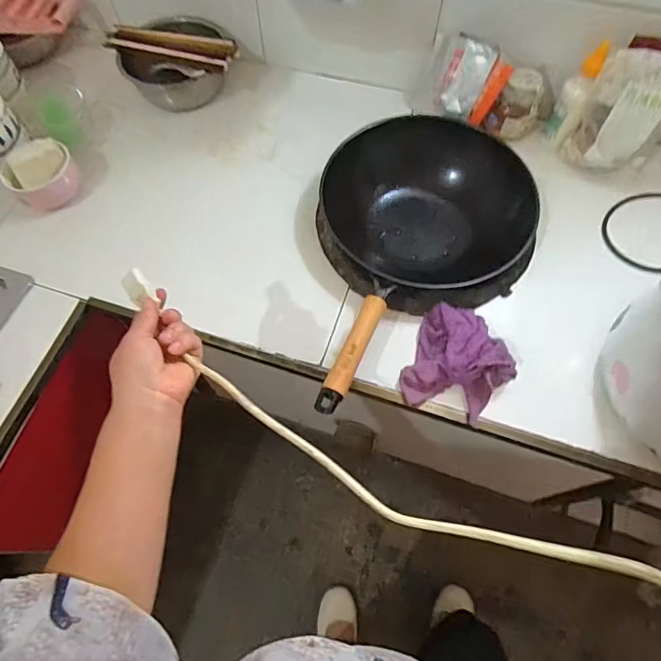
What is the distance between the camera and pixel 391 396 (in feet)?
2.080

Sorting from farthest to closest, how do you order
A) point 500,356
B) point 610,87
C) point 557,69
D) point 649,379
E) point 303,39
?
point 303,39 → point 557,69 → point 610,87 → point 500,356 → point 649,379

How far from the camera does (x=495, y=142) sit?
698 mm

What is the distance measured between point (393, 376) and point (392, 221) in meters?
0.306

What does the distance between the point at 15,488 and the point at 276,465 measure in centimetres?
76.5

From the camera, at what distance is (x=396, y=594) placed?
1.240 metres

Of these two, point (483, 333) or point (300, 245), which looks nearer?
point (483, 333)

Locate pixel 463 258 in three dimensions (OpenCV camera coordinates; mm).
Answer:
(214, -117, 761)

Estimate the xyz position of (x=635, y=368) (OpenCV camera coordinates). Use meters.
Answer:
(0.355, 0.043, 0.563)

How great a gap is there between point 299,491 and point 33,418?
0.817m

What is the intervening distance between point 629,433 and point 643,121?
0.464 m

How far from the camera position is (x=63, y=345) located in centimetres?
70.1

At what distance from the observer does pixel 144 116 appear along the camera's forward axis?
85.4 cm

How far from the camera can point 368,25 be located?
806 mm

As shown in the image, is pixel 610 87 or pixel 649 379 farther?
pixel 610 87

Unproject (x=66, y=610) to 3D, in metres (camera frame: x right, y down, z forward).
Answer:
(-0.180, 0.190, 0.322)

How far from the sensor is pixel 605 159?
2.535ft

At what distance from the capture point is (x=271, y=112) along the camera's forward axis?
0.870m

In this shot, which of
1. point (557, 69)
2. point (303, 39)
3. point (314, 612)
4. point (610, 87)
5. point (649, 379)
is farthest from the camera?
point (314, 612)

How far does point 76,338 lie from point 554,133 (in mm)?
861

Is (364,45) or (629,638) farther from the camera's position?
(629,638)

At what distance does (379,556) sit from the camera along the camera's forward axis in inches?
50.34

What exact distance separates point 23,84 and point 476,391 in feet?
3.179
